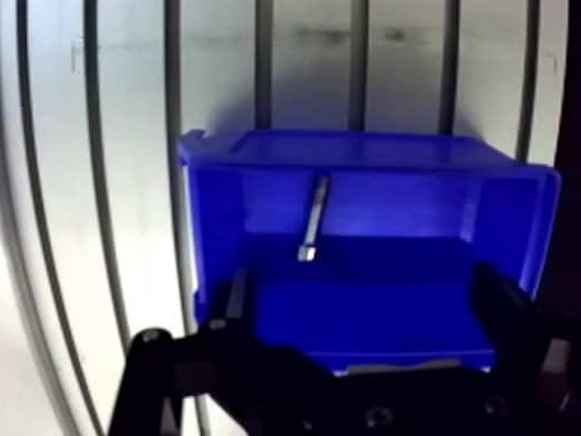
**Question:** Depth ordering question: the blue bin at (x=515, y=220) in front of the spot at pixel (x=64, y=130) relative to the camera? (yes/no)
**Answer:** Yes.

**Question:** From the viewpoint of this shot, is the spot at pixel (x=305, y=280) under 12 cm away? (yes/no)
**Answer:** No.

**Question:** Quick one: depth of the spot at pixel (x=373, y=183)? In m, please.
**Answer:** Roughly 0.242 m.

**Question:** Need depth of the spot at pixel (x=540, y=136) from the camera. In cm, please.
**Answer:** Roughly 22.9 cm.

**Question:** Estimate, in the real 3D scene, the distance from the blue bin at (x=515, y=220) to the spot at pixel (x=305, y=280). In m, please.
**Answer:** Roughly 0.117 m.

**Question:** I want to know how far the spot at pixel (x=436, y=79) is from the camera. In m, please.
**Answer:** Roughly 0.222 m.

